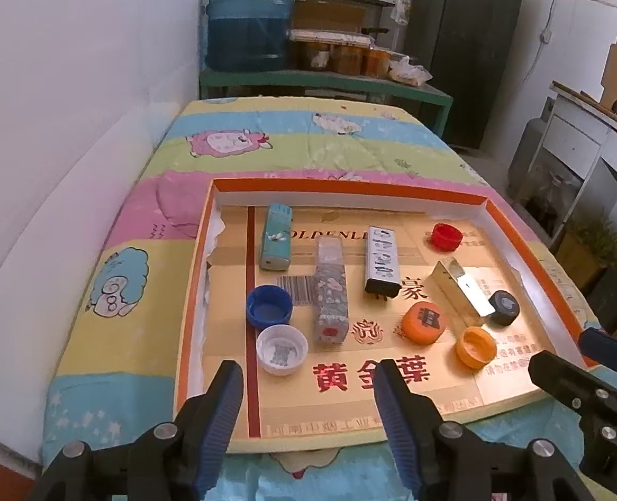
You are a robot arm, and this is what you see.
Q: For this image, determine the depth of the shallow orange-rimmed cardboard tray at column 345, row 186. Give it in inches.
A: 12 in.
Q: The teal box at column 274, row 237 or the speckled box at column 330, row 292, farther from camera?
A: The teal box.
Q: Quick one: the white patterned box at column 383, row 257 or the green bench at column 326, row 81, which is farther out from the camera?
A: The green bench.
